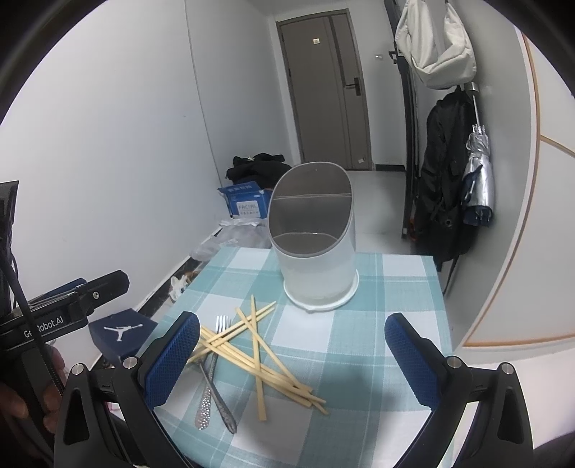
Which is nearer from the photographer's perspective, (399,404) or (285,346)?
(399,404)

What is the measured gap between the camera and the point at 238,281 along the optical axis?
38.0 cm

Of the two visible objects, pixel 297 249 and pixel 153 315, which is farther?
pixel 153 315

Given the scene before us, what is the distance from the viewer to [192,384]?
0.724 ft

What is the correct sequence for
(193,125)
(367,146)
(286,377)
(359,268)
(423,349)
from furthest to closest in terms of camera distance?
(367,146) > (193,125) > (359,268) > (286,377) > (423,349)

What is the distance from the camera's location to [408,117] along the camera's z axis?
0.741 m

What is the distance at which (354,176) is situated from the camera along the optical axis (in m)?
2.109

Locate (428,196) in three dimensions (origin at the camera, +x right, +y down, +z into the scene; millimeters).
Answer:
(325, -126, 452)

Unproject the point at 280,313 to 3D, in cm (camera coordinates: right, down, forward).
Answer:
(-1.8, 9.2, 31.0)

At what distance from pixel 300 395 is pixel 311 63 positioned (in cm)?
263.5

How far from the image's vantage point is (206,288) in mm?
374

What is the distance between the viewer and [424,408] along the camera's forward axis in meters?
0.158

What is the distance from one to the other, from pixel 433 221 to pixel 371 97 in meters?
2.044

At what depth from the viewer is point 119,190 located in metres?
0.702

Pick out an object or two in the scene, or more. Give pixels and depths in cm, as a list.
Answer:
- white utensil holder [316, 245]: 25.4 cm

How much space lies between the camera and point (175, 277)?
0.965 metres

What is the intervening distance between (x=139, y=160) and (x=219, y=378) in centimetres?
98.9

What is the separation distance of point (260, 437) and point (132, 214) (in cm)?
98.2
